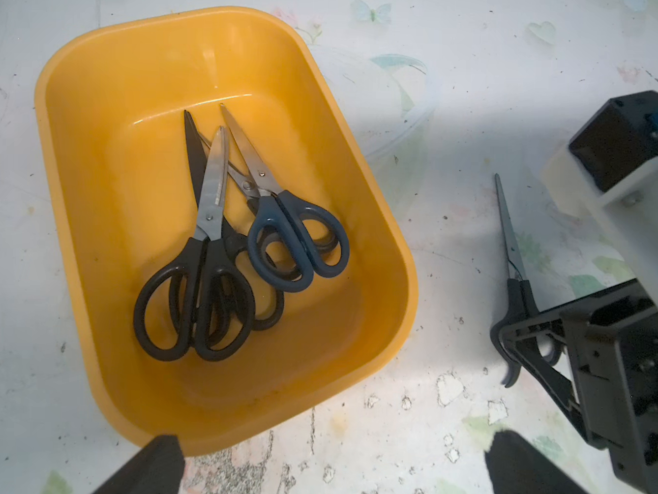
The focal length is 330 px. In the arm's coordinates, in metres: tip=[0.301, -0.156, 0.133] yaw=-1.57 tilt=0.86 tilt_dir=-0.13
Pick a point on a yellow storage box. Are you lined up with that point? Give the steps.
Yellow storage box: pixel (76, 148)
Where the gripper would land, going straight down: (314, 413)
Offset right in the picture: about -0.146 m
Offset up in the picture: about 0.137 m
Picture right, in the arm's axes = (cos(yaw), sin(yaw)) = (cos(-1.57), sin(-1.57)) = (0.001, -1.000)
Picture up, in the arm's axes = (-sin(yaw), cos(yaw)) = (1.000, 0.001)
Move = offset right * picture right + offset up * picture up = -0.146 * (0.001, -1.000) + 0.137 * (1.000, 0.001) = (0.137, 0.146) m
Goal = tip + move = (0.301, -0.156) + (0.137, 0.146) = (0.438, -0.010) m
Distance to move = sqrt(0.137^2 + 0.146^2) = 0.200 m
Lined up (within 0.02 m)? 0.200 >= 0.02, so no
